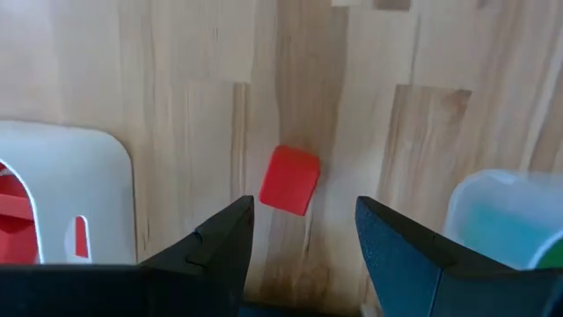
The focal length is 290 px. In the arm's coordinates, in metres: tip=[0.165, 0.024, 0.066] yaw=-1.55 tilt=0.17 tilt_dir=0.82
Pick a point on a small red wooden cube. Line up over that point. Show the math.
Small red wooden cube: at (288, 180)
Going straight down, the gripper lands at: (313, 172)
Offset right in the image ≈ -0.015 m
Offset up in the image ≈ -0.005 m
Image right, in the arm's axes = (cos(yaw), sin(yaw)) = (cos(-1.55), sin(-1.55)) = (0.021, -1.000)
Image up, in the arm's axes = (-sin(yaw), cos(yaw)) = (1.000, 0.021)
Move = offset right × image right + offset up × image up = -0.015 × (0.021, -1.000) + (-0.005) × (1.000, 0.021) = (-0.005, 0.015) m
Target = tip + move = (0.165, 0.024) + (-0.005, 0.015) = (0.160, 0.039) m
Length of the move = √((-0.005)² + 0.015²) = 0.016 m
Lined up already (within 0.02 m)? 0.016 < 0.02, so yes
